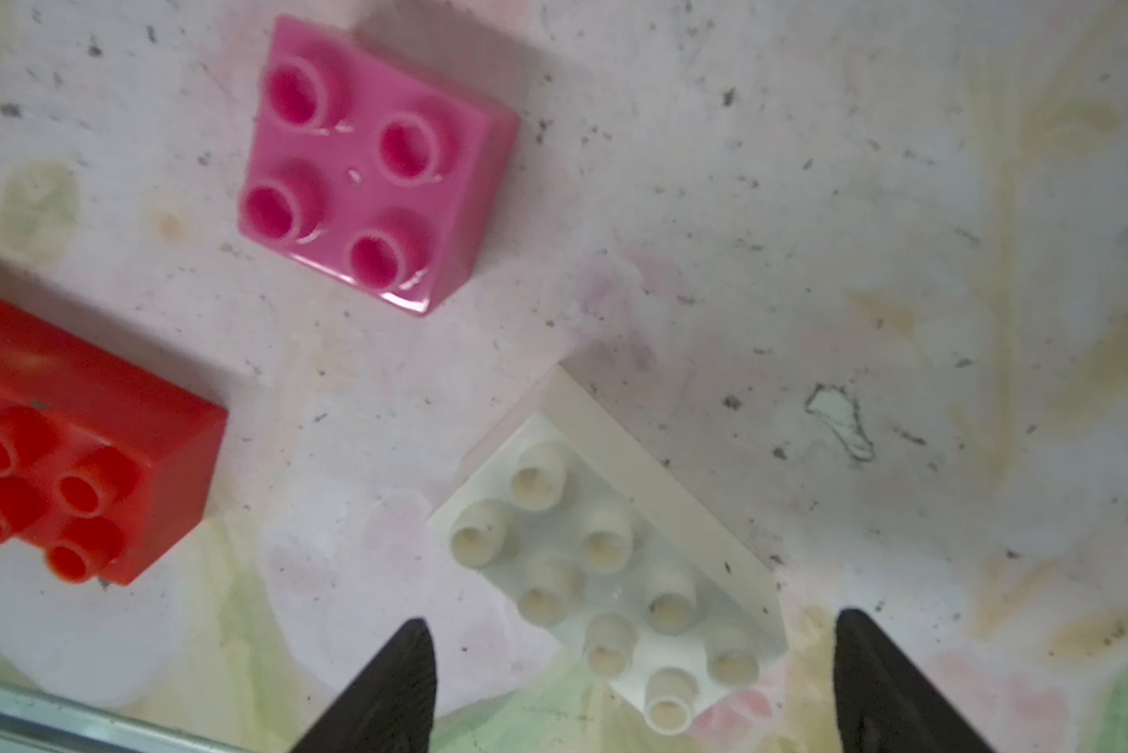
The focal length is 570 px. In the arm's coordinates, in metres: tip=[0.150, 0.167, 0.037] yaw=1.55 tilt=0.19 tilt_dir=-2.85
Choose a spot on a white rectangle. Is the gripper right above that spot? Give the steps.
White rectangle: pixel (613, 575)
Going straight down, the gripper lands at: (634, 613)
Offset right in the image ≈ -0.004 m
Offset up in the image ≈ 0.007 m
Image right, in the arm's axes = (cos(yaw), sin(yaw)) = (cos(1.55), sin(1.55)) = (0.021, 1.000)
Image up, in the arm's axes = (-sin(yaw), cos(yaw)) = (-1.000, 0.021)
Move = offset right · image right + offset up · image up = -0.004 · (0.021, 1.000) + 0.007 · (-1.000, 0.021) = (-0.007, -0.004) m
Target = tip + move = (0.150, 0.167) + (-0.007, -0.004) = (0.143, 0.163) m
Distance to move = √((-0.007)² + (-0.004)²) = 0.008 m
Lined up (within 0.02 m)? 0.008 < 0.02, so yes
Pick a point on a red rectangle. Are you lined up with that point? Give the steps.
Red rectangle: pixel (8, 434)
Going straight down, the gripper lands at: (634, 613)
Offset right in the image ≈ -0.110 m
Offset up in the image ≈ 0.031 m
Image right, in the arm's axes = (cos(yaw), sin(yaw)) = (cos(1.55), sin(1.55)) = (0.021, 1.000)
Image up, in the arm's axes = (-sin(yaw), cos(yaw)) = (-1.000, 0.021)
Move = offset right · image right + offset up · image up = -0.110 · (0.021, 1.000) + 0.031 · (-1.000, 0.021) = (-0.033, -0.109) m
Target = tip + move = (0.150, 0.167) + (-0.033, -0.109) = (0.117, 0.058) m
Distance to move = √((-0.033)² + (-0.109)²) = 0.114 m
Lined up (within 0.02 m)? 0.114 ≥ 0.02, so no
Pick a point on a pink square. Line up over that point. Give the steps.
Pink square: pixel (372, 164)
Going straight down, the gripper lands at: (634, 613)
Offset right in the image ≈ -0.039 m
Offset up in the image ≈ 0.073 m
Image right, in the arm's axes = (cos(yaw), sin(yaw)) = (cos(1.55), sin(1.55)) = (0.021, 1.000)
Image up, in the arm's axes = (-sin(yaw), cos(yaw)) = (-1.000, 0.021)
Move = offset right · image right + offset up · image up = -0.039 · (0.021, 1.000) + 0.073 · (-1.000, 0.021) = (-0.074, -0.037) m
Target = tip + move = (0.150, 0.167) + (-0.074, -0.037) = (0.076, 0.130) m
Distance to move = √((-0.074)² + (-0.037)²) = 0.083 m
Lined up before the move (within 0.02 m)? 0.083 ≥ 0.02, so no
